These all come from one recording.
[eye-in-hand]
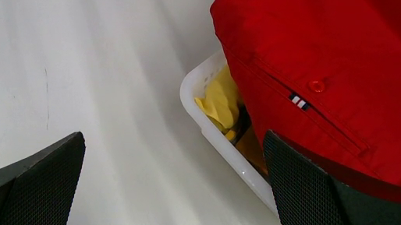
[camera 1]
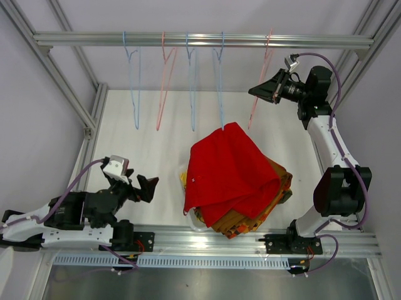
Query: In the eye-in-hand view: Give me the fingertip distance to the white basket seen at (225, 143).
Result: Around 18.3 cm.
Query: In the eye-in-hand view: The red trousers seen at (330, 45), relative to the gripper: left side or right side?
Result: Right.
